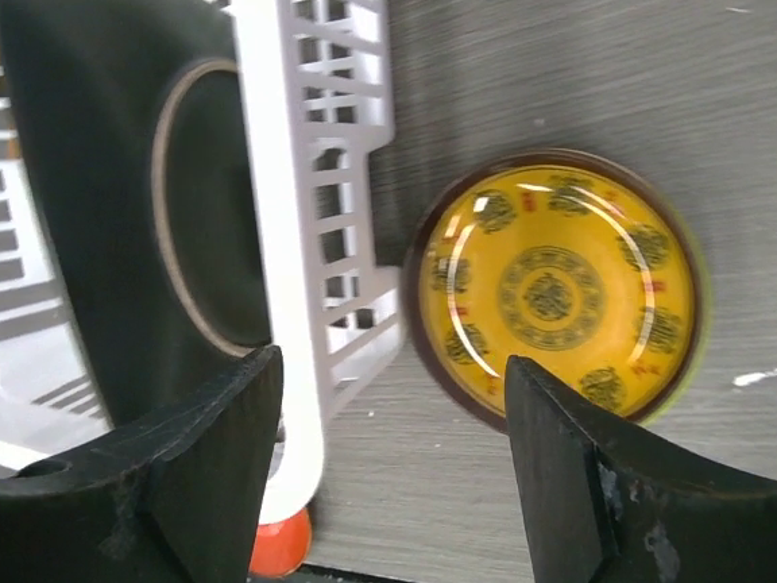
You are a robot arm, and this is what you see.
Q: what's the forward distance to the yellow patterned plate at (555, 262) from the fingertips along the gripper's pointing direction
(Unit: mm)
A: I'd say 120 mm.
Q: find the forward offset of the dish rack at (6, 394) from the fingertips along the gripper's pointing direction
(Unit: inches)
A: 4.6 in ahead.
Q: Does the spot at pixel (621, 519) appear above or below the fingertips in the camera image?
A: The spot at pixel (621, 519) appears below the fingertips in the camera image.
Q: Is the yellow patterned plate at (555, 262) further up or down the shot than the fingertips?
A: The yellow patterned plate at (555, 262) is further up in the shot.
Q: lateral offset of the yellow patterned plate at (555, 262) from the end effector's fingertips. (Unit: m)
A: Something like 0.080 m right.
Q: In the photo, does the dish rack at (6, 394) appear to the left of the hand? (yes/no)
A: yes
